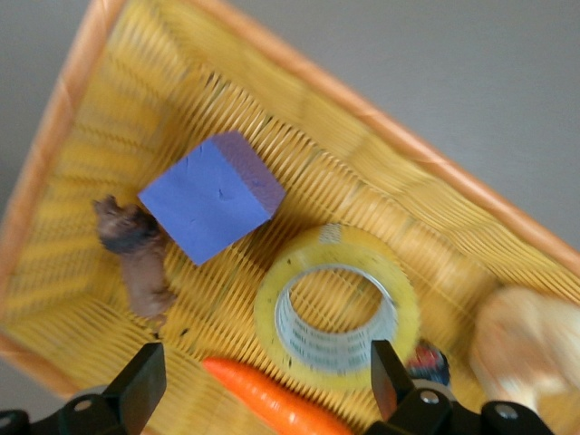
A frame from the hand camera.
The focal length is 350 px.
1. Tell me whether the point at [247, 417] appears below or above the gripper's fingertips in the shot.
Below.
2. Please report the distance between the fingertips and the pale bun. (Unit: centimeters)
16.4 centimeters.
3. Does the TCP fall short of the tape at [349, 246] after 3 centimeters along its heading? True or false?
True.
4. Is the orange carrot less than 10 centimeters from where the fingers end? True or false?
False.
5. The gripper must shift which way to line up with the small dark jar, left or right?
Right.
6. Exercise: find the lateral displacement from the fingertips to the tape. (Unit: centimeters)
Right by 4.7 centimeters.
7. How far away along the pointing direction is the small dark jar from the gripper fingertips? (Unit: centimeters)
7.7 centimeters.
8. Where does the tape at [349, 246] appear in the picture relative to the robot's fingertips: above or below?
Above.
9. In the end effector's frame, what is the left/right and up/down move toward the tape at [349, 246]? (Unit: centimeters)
Right by 4.7 centimeters / up by 3.6 centimeters.
